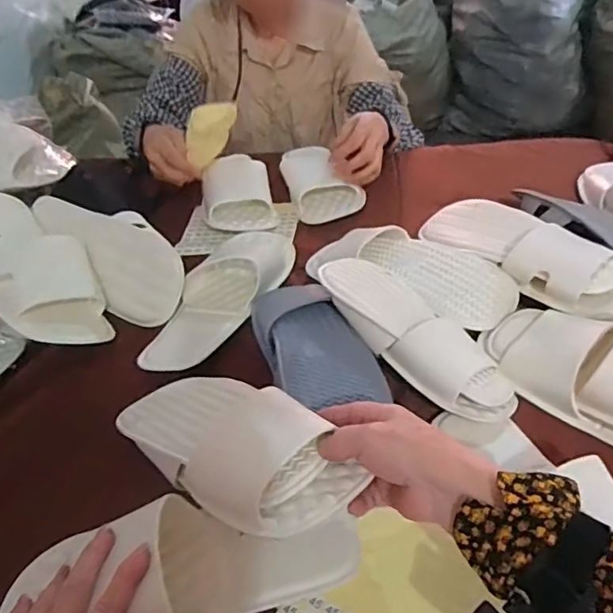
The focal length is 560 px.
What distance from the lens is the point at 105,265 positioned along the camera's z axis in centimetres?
70.1

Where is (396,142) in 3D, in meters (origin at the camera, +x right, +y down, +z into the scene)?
(0.159, -0.285, 0.997)

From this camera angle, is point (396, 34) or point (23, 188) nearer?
point (23, 188)

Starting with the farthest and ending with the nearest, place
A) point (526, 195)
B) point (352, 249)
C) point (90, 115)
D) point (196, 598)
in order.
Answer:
point (90, 115) → point (526, 195) → point (352, 249) → point (196, 598)

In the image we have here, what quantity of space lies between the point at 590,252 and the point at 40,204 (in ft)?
2.236

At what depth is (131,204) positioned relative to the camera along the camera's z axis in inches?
36.75

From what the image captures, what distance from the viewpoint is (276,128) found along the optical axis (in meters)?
1.196

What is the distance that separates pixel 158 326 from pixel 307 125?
67.2 cm

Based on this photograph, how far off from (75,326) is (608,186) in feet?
2.419

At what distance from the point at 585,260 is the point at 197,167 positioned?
0.576 meters

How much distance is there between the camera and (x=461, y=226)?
0.757m

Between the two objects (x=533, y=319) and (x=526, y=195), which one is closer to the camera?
(x=533, y=319)

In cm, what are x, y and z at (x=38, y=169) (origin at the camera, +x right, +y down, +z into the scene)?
(-37.8, -19.1, 83.9)

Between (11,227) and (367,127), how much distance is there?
1.686ft

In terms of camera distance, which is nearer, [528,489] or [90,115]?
[528,489]

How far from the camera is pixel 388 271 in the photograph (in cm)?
64.2

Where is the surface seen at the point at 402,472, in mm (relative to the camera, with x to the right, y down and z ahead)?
(62, 108, 351)

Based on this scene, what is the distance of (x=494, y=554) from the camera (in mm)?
305

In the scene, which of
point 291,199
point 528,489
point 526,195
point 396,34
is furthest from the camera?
point 396,34

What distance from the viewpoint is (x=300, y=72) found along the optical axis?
1.166 m

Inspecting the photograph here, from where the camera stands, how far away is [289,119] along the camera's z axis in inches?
46.77

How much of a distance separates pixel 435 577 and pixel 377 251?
14.85 inches

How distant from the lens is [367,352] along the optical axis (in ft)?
1.847
